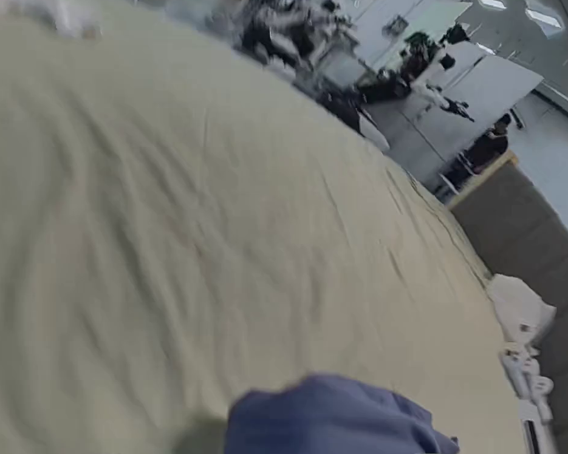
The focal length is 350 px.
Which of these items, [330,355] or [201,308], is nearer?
[201,308]

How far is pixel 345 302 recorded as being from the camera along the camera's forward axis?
1.053ft

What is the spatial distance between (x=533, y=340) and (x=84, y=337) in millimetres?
1106

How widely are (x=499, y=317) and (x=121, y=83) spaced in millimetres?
971

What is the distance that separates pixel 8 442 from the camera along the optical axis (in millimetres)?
85

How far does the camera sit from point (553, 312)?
2.665ft

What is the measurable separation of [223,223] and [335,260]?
0.460ft

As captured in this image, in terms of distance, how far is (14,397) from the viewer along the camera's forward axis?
100mm

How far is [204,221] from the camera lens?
26.5 cm

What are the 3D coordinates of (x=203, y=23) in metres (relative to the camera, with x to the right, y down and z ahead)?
(-0.905, -2.489, 3.685)

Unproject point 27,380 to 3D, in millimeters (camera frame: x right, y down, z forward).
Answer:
(-110, 60, 109)

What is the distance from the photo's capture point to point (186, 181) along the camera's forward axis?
0.944ft

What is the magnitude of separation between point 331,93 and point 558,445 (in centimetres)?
276.6

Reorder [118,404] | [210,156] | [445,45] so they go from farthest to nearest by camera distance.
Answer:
1. [445,45]
2. [210,156]
3. [118,404]

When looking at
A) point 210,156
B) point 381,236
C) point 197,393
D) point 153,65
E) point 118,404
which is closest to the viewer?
point 118,404

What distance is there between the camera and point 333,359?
10.08 inches

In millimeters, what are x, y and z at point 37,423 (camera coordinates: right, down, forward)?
(-101, 74, 99)

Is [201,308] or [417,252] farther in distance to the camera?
[417,252]

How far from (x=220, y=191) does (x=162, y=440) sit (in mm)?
222

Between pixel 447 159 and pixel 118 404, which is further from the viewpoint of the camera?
pixel 447 159

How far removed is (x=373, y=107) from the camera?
4327 millimetres

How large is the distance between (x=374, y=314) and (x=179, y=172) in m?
0.239

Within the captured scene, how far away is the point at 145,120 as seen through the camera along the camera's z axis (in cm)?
31.7
